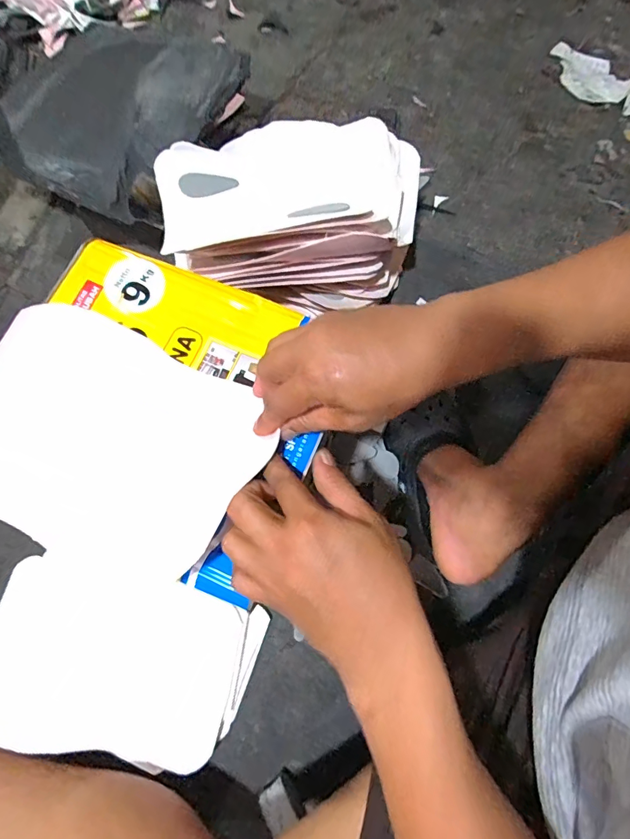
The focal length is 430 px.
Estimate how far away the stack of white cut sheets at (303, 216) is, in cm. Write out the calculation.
Edge pixels: (162, 216), (416, 216)
Real size ~ 33.8 cm
Size in pixels = 416 - 162 = 254 px
Distance from the camera = focal length * real size / size in pixels = 430 * 33.8 / 254 = 57.2 cm
